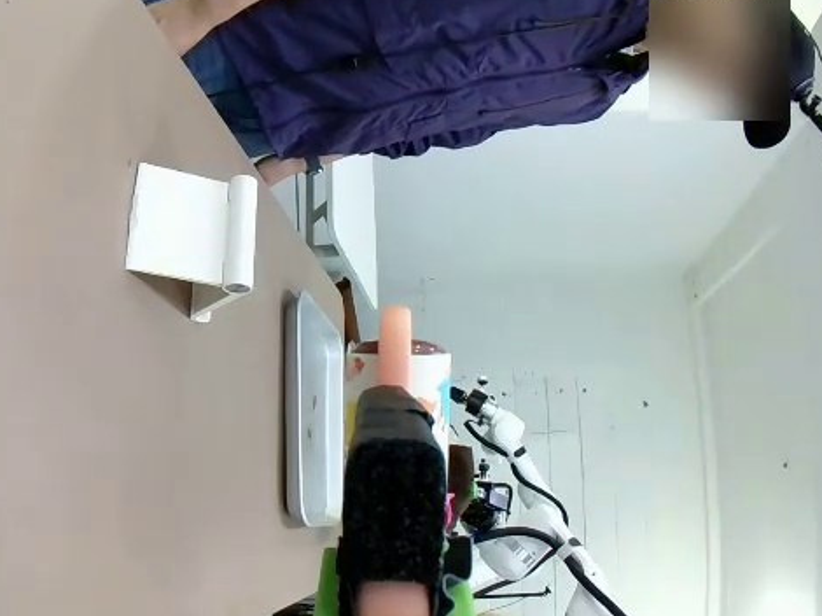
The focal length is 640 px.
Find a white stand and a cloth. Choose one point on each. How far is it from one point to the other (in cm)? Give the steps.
White stand: pixel (193, 226), depth ≈ 52.6 cm
Cloth: pixel (399, 51), depth ≈ 80.3 cm
Difference across the image ≈ 38.3 cm
Depth difference = 80.3 - 52.6 = 27.7 cm
Distance = √(difference across the image² + depth difference²) = √(38.3² + 27.7²) = 47.3 cm
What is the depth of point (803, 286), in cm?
258.3
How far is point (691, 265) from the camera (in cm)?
362.6
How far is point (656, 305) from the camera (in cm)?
378.2
